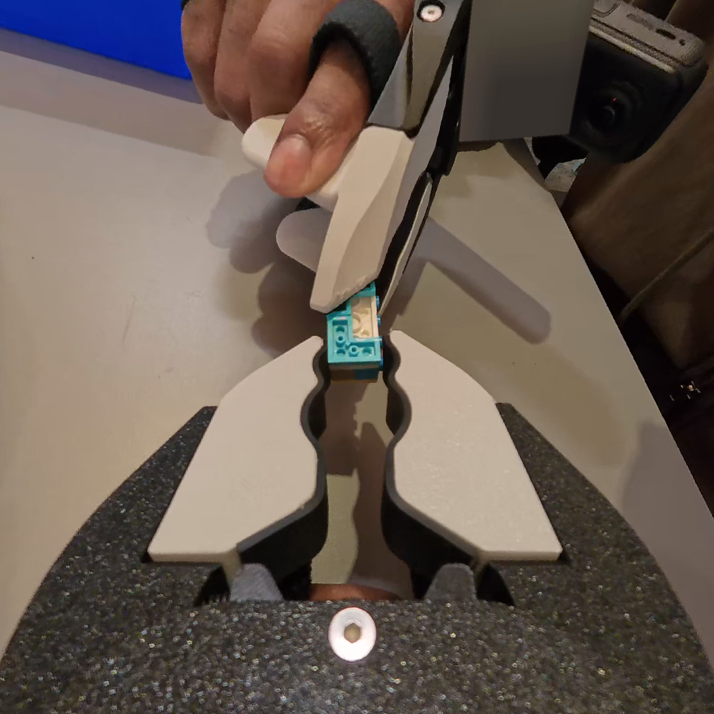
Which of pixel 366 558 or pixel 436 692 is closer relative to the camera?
pixel 436 692

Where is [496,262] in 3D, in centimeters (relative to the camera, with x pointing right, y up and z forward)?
(9.5, 6.4, 26.9)

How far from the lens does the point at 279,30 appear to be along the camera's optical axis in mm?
127

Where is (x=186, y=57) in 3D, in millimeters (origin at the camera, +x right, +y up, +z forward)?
(-67, 117, 156)

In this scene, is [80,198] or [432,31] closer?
[432,31]

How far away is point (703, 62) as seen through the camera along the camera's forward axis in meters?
0.14

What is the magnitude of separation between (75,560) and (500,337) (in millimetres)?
219

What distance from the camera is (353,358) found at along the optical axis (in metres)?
0.12

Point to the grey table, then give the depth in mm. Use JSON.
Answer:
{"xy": [101, 253], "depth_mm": 195}

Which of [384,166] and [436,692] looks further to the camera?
[384,166]

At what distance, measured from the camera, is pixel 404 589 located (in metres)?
0.15

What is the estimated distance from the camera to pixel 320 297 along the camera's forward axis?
0.392ft

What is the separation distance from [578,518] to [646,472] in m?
0.18

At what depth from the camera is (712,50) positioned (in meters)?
0.22

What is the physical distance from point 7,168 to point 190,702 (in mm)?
272

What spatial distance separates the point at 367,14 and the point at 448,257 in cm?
15.5

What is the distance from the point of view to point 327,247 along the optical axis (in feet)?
0.39

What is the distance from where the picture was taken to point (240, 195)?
242mm
